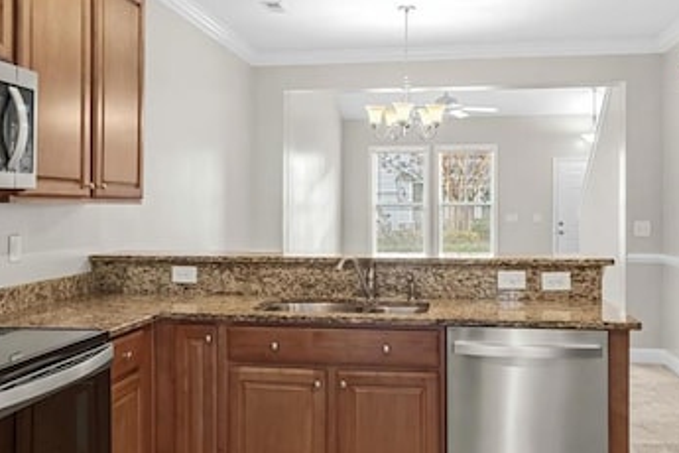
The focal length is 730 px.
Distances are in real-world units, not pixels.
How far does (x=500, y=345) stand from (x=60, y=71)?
1972 millimetres

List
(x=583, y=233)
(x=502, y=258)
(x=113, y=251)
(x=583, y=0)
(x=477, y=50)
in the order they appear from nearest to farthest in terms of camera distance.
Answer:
1. (x=502, y=258)
2. (x=113, y=251)
3. (x=583, y=0)
4. (x=477, y=50)
5. (x=583, y=233)

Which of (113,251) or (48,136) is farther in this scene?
(113,251)

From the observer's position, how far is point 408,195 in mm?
9980

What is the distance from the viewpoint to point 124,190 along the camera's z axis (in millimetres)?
3276

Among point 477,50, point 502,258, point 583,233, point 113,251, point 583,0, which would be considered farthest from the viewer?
point 583,233

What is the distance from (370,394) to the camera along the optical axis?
290 centimetres

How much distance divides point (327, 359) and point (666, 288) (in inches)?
157

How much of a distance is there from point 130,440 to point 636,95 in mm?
4836

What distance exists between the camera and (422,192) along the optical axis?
9923 millimetres

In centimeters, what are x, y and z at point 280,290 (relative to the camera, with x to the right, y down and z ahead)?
(-28, 31, 353)

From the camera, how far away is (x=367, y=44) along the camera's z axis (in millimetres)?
6056

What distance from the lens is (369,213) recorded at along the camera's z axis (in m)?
10.0

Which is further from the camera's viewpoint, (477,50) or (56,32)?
(477,50)

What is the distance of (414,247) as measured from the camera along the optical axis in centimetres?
1005

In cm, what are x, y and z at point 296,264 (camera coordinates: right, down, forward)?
(-21, 18, 351)

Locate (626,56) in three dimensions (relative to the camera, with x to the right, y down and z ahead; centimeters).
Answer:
(235, -139, 591)

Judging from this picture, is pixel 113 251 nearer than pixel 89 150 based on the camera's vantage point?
No

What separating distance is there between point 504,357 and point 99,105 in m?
1.93

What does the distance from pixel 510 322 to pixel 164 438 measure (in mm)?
1502

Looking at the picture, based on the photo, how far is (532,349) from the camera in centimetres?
277

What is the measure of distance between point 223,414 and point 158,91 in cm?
220

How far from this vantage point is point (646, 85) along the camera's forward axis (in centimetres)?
590
